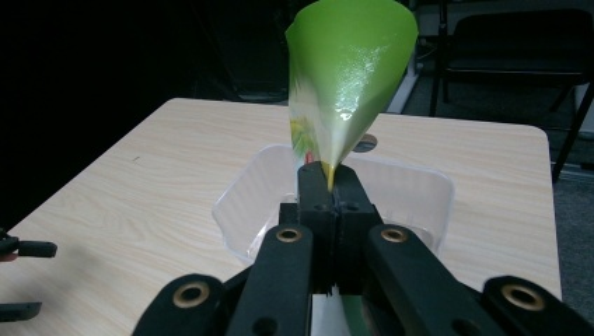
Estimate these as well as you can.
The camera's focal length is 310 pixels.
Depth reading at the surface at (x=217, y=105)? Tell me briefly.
Looks like 71.7 cm.
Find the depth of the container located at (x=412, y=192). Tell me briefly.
Approximately 34.3 cm.
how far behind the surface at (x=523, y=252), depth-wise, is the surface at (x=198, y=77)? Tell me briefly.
by 137.2 cm
